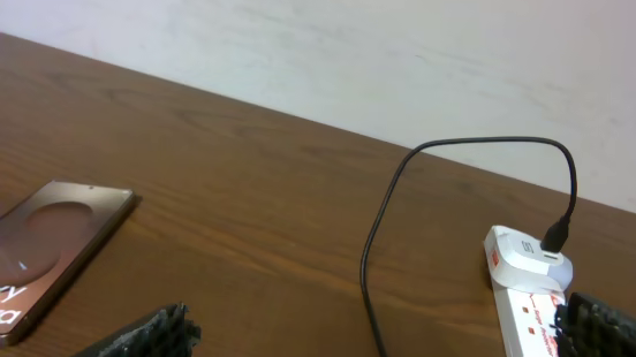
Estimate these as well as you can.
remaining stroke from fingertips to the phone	18.7 centimetres
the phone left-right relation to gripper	left
